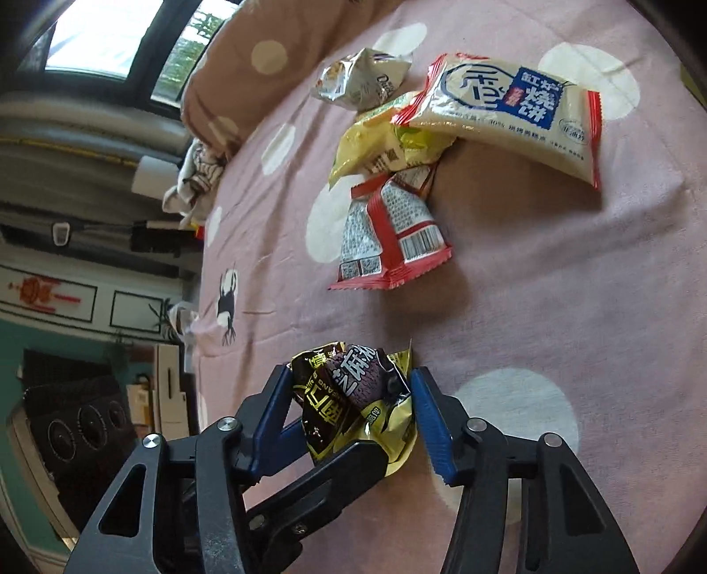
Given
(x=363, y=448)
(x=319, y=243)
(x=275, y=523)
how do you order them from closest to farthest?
(x=275, y=523) → (x=363, y=448) → (x=319, y=243)

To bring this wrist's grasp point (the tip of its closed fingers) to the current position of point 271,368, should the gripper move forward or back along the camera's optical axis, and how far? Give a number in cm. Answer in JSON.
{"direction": "forward", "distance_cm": 9.2}

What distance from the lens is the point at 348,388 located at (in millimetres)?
106

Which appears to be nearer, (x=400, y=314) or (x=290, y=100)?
(x=400, y=314)

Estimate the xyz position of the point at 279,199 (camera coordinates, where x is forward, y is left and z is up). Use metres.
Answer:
(0.254, 0.073, 0.103)

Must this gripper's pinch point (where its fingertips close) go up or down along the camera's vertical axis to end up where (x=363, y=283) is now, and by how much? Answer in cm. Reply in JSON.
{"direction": "up", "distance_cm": 4.5}

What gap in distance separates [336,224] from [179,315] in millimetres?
757

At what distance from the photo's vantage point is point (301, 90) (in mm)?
298

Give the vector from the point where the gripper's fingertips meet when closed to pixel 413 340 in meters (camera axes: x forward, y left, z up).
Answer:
(0.002, -0.029, 0.018)

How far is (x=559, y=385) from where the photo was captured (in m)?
0.077

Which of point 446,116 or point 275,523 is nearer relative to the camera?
point 275,523

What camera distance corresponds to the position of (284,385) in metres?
0.103

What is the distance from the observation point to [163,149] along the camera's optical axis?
885 mm

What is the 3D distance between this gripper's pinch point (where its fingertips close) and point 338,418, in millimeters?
28

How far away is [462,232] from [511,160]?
0.152ft

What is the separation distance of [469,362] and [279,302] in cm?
16.6

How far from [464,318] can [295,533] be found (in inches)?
4.22

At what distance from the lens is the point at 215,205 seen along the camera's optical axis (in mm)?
459

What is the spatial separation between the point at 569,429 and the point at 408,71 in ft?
0.832

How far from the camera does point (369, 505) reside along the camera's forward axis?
0.410 ft

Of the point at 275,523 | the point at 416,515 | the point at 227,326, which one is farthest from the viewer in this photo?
the point at 227,326

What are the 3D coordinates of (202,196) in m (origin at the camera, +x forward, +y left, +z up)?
(0.541, 0.353, 0.251)

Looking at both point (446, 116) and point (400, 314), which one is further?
point (400, 314)

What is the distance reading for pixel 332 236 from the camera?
19.2cm

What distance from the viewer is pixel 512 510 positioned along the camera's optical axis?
73mm

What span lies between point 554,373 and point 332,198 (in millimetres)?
184

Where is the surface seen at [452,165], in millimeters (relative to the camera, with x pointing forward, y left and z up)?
(127, -54, 74)
